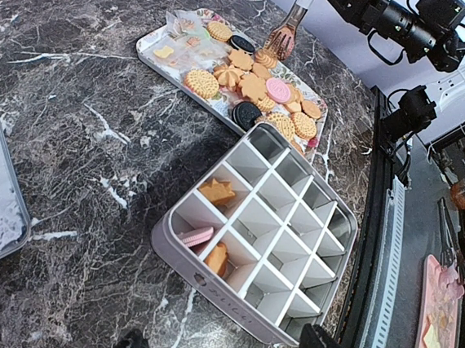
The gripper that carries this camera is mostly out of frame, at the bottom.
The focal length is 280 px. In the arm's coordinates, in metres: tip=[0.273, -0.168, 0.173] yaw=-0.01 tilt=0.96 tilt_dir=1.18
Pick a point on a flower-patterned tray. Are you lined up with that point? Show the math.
Flower-patterned tray: pixel (220, 106)
Spot straight below the gripper: (140, 326)
Error right in the picture ≈ 0.075 m
Error up in the picture ≈ 0.268 m
Picture right, in the arm's axes = (cos(yaw), sin(yaw)) = (cos(-0.01), sin(-0.01)) = (1.000, -0.010)
Picture up, in the arm's axes = (-sin(yaw), cos(yaw)) = (0.010, 1.000)
Move = error right · picture right + error up · picture up = 0.075 · (1.000, -0.010) + 0.268 · (0.010, 1.000) = (0.078, 0.267) m
Target = tip + move = (0.273, -0.168) + (0.078, 0.267) = (0.351, 0.099) m
Length of the move = √(0.078² + 0.267²) = 0.278 m
Lined up (within 0.02 m)? 0.278 ≥ 0.02, so no
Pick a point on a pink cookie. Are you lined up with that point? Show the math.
Pink cookie: pixel (278, 90)
Spot straight below the gripper: (140, 326)
Error right in the picture ≈ 0.164 m
Error up in the picture ≈ 0.323 m
Picture right, in the arm's axes = (cos(yaw), sin(yaw)) = (cos(-0.01), sin(-0.01)) = (1.000, -0.010)
Picture up, in the arm's axes = (-sin(yaw), cos(yaw)) = (0.010, 1.000)
Move = error right · picture right + error up · picture up = 0.164 · (1.000, -0.010) + 0.323 · (0.010, 1.000) = (0.167, 0.321) m
Target = tip + move = (0.273, -0.168) + (0.167, 0.321) = (0.440, 0.153) m
Length of the move = √(0.167² + 0.321²) = 0.362 m
Lined up (within 0.02 m)? 0.362 ≥ 0.02, so no
